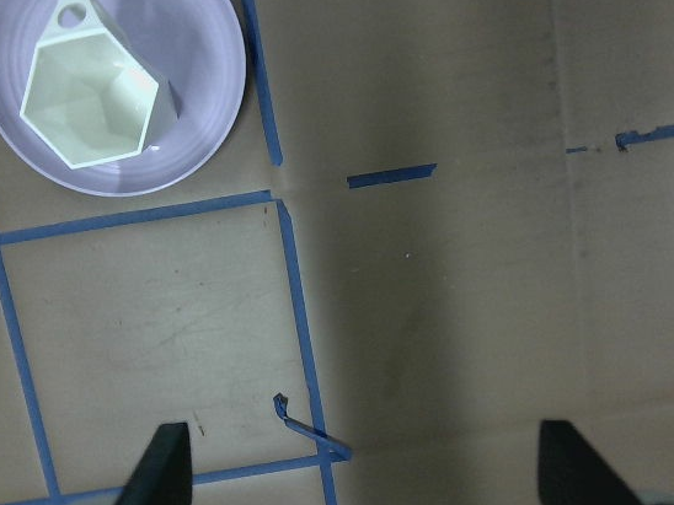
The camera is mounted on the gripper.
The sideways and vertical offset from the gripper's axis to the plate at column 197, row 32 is 11 cm to the left and 18 cm up.
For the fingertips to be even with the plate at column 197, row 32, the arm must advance 30 cm.
